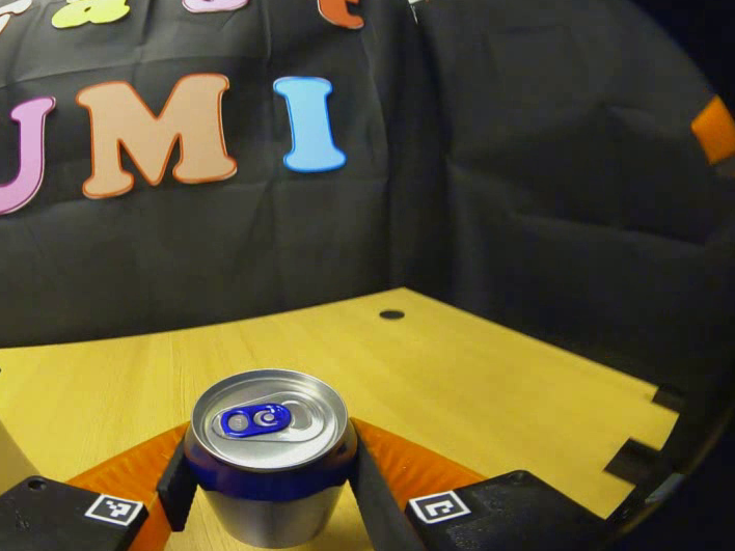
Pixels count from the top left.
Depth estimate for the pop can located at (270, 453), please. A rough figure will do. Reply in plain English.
From where the picture was taken, the pop can located at (270, 453) is about 0.09 meters away.
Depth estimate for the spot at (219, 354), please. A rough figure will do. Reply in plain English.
From where the picture was taken, the spot at (219, 354) is about 0.52 meters away.
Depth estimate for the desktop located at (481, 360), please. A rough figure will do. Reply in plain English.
From where the picture was taken, the desktop located at (481, 360) is about 0.52 meters away.
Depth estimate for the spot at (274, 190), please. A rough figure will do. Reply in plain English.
From where the picture was taken, the spot at (274, 190) is about 0.69 meters away.
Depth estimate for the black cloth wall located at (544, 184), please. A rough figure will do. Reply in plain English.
From where the picture was taken, the black cloth wall located at (544, 184) is about 0.81 meters away.
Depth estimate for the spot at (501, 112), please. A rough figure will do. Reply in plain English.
From where the picture was taken, the spot at (501, 112) is about 0.83 meters away.
